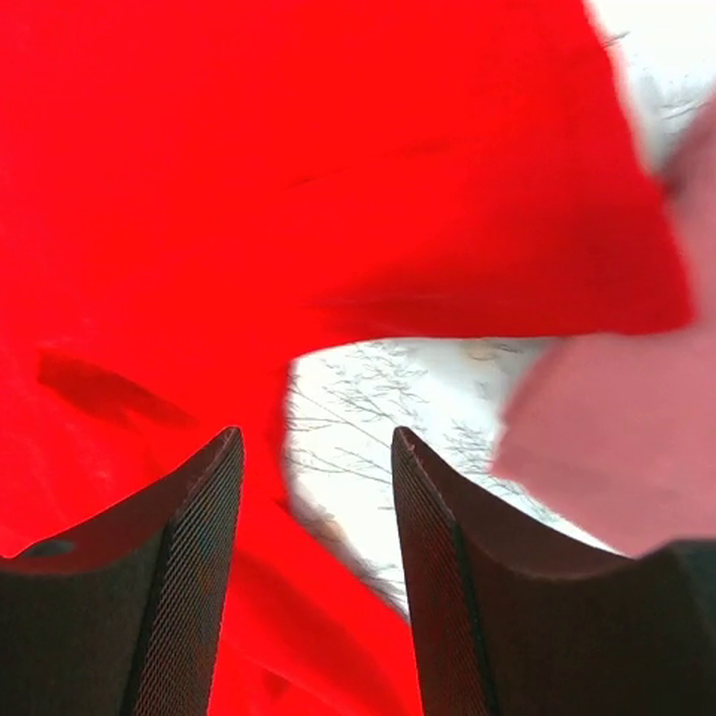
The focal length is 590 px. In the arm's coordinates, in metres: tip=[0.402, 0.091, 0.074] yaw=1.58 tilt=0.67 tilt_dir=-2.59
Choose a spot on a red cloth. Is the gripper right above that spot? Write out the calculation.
Red cloth: pixel (179, 194)
Going straight down, the gripper lands at: (385, 370)
Gap right in the picture ~ -0.074 m
Gap up in the picture ~ 0.059 m
Picture right, in the arm's axes = (cos(yaw), sin(yaw)) = (cos(1.58), sin(1.58)) = (-0.009, 1.000)
Picture up, in the arm's axes = (-sin(yaw), cos(yaw)) = (-1.000, -0.009)
Move = gap right * picture right + gap up * picture up = -0.074 * (-0.009, 1.000) + 0.059 * (-1.000, -0.009) = (-0.058, -0.075) m
Target = tip + move = (0.402, 0.091) + (-0.058, -0.075) = (0.344, 0.016) m
Distance to move = sqrt((-0.058)**2 + (-0.075)**2) = 0.095 m
Lined up (within 0.02 m)? 0.095 >= 0.02, so no
